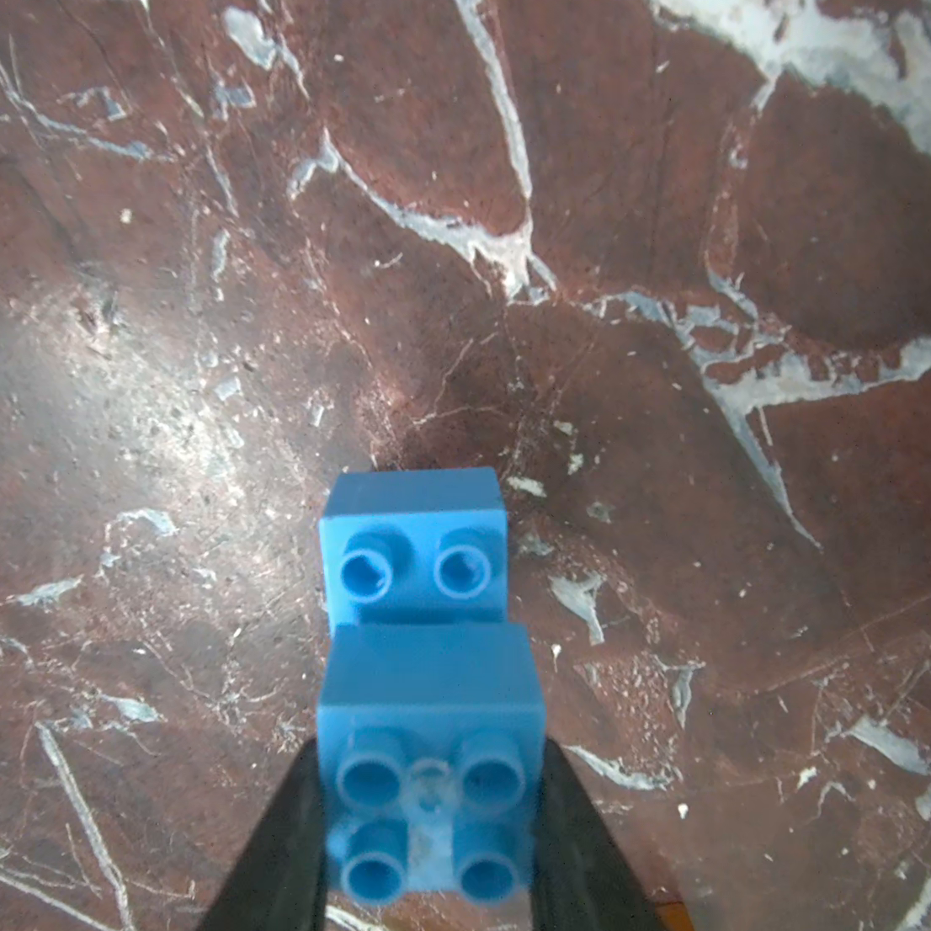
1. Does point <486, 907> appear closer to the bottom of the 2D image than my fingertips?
Yes.
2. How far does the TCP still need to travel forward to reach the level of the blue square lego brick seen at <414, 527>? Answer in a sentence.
Depth-wise, along the approach, the blue square lego brick seen at <414, 527> lies in front of the fingers by 17 millimetres.
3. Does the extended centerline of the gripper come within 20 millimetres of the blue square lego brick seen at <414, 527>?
no
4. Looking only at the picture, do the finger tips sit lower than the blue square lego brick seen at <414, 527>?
Yes.
